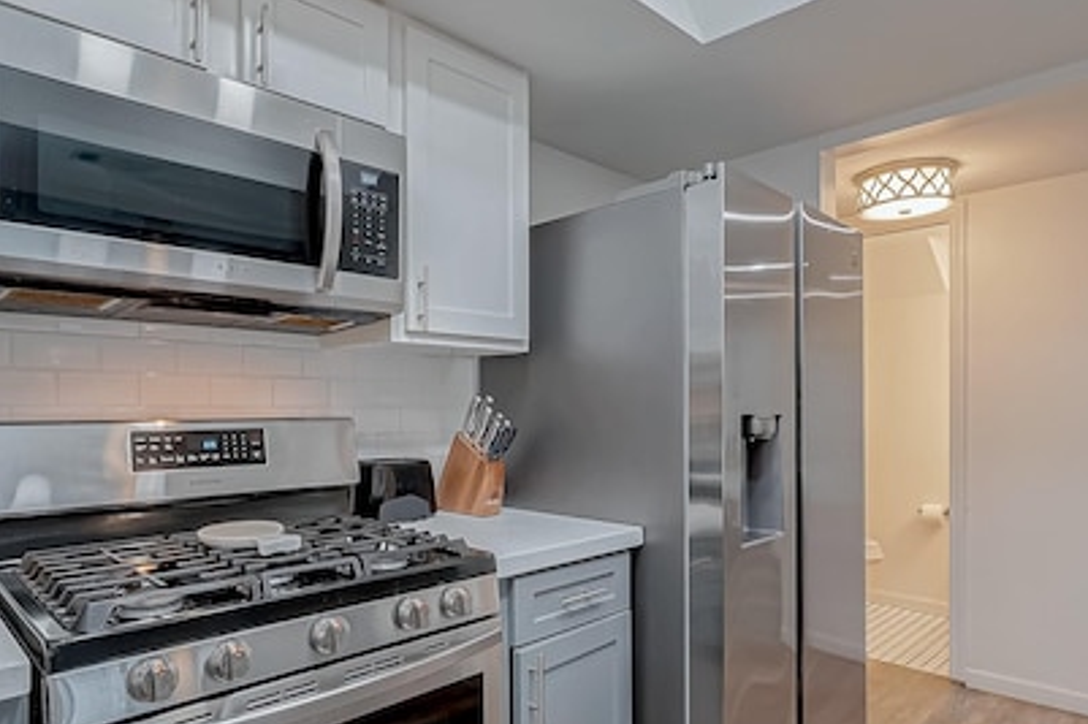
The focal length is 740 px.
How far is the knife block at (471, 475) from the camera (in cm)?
217.4
